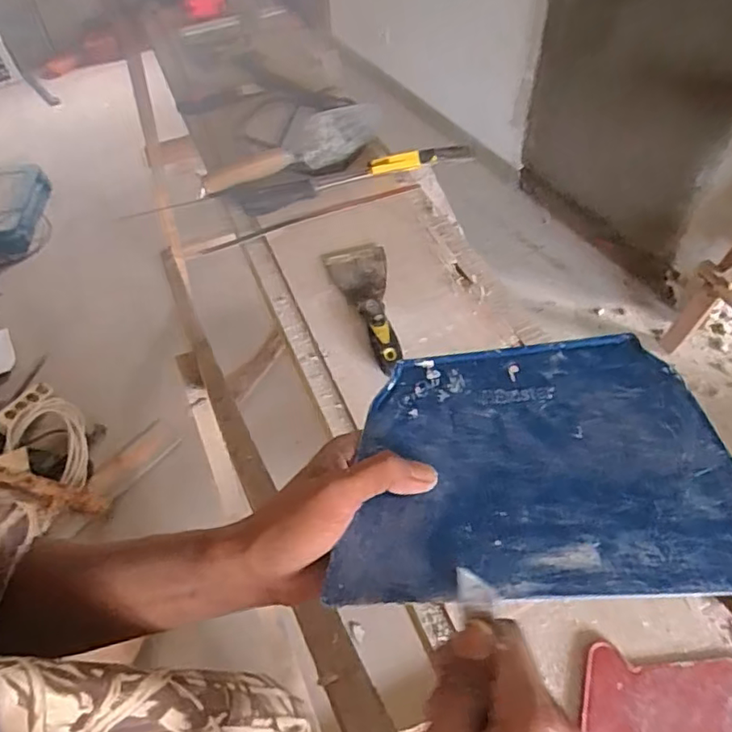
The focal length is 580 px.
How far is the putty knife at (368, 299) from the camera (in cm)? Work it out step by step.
Edge pixels: (353, 246), (386, 375)
Actual size across the line of sight ~ 15.3 cm
Size in pixels = sqrt((386 - 353)**2 + (375 - 246)**2) = 133 px
Depth = focal length * actual size / size in pixels = 580 * 15.3 / 133 = 66.7 cm
